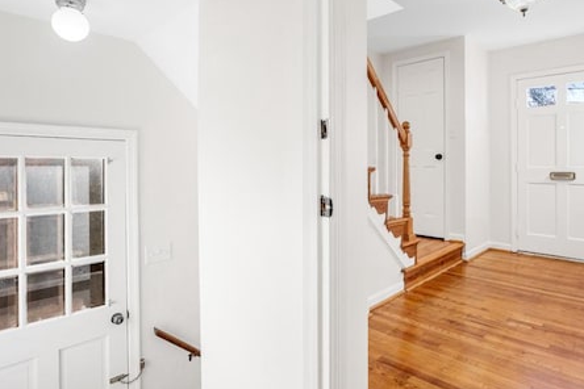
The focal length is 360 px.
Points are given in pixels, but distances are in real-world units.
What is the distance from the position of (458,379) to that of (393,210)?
8.39 feet

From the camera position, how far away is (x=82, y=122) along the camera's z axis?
2372 millimetres

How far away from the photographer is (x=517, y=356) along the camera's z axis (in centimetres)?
199

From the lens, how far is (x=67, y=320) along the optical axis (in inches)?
98.1

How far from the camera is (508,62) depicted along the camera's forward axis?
397 centimetres

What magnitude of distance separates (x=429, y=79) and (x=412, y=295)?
256cm

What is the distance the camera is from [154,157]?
269cm

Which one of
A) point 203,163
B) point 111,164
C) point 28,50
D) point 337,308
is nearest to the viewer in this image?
point 337,308

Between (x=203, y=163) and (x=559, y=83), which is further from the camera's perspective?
(x=559, y=83)

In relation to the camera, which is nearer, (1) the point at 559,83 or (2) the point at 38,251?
(2) the point at 38,251

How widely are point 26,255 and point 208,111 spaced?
5.09 ft

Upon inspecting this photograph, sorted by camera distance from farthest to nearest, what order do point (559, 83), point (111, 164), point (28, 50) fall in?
1. point (559, 83)
2. point (111, 164)
3. point (28, 50)

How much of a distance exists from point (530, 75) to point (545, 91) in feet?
0.81

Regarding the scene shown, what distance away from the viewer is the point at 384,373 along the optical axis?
196 cm

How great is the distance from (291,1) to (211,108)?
0.62 m

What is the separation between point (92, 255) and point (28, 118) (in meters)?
0.92

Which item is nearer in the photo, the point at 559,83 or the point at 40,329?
the point at 40,329

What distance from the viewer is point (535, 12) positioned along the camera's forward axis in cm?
297

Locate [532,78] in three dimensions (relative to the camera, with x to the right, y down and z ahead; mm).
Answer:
(2828, -1367, 3800)

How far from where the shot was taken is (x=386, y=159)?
159 inches

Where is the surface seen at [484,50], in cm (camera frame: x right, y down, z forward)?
(239, -178, 404)

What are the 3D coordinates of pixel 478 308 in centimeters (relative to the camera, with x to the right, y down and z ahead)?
(143, 87, 265)

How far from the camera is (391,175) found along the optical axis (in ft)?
13.7
